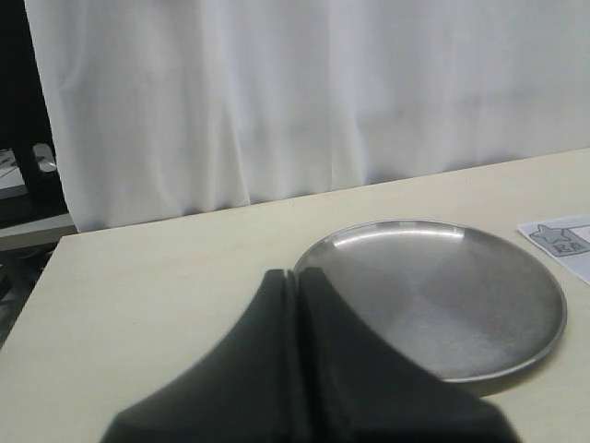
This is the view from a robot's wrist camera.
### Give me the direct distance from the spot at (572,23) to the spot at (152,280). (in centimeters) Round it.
69 centimeters.

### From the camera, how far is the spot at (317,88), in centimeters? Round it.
65 centimeters.

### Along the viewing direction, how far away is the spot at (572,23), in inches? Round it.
27 inches.

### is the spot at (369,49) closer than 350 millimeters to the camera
No.

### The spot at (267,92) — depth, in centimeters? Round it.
64 centimeters.

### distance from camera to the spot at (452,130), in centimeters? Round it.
72 centimeters.

